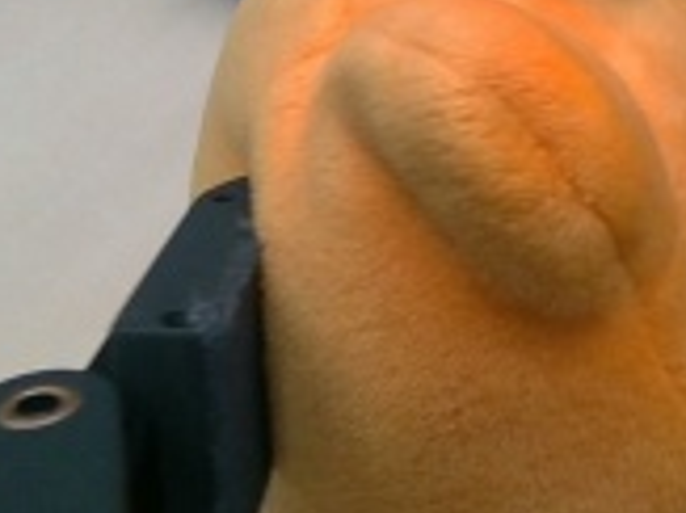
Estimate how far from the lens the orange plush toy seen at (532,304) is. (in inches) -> 2.9
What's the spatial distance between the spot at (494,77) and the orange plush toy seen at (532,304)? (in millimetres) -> 18
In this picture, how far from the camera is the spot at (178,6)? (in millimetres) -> 348
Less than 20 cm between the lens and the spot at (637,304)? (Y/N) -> Y
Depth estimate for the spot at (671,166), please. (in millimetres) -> 76
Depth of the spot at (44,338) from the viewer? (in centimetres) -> 24.1
